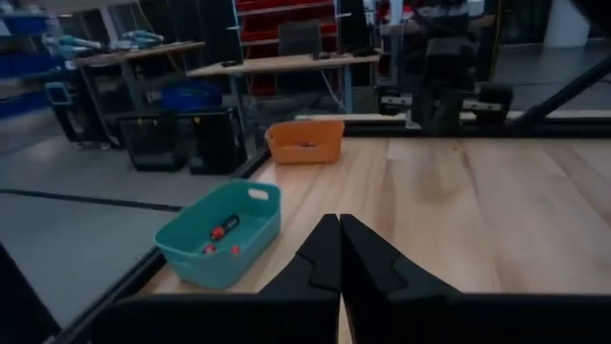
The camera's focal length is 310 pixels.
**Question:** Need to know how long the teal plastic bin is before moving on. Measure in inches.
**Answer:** I'd say 6.4 in.

